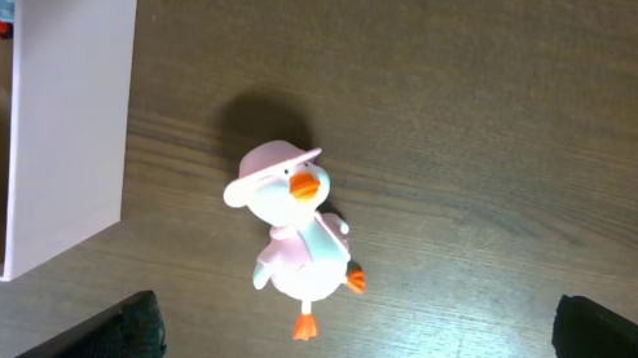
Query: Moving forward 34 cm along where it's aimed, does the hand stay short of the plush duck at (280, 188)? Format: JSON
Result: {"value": false}
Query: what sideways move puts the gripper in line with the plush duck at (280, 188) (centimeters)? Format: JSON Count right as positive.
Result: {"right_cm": -5.0}
